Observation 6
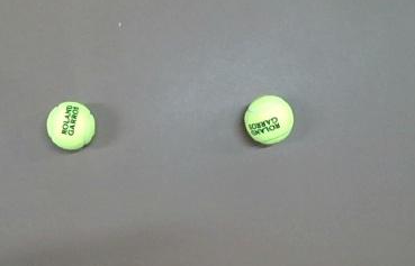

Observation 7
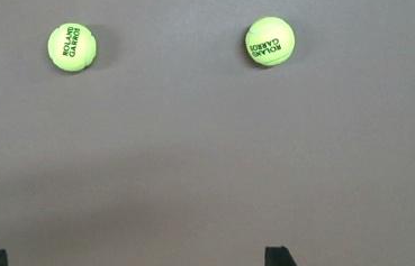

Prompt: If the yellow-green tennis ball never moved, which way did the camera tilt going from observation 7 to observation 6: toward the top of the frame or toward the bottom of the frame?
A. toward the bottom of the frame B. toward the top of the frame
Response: B

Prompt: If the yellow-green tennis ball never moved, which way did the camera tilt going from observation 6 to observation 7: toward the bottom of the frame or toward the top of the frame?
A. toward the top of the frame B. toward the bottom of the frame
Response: B

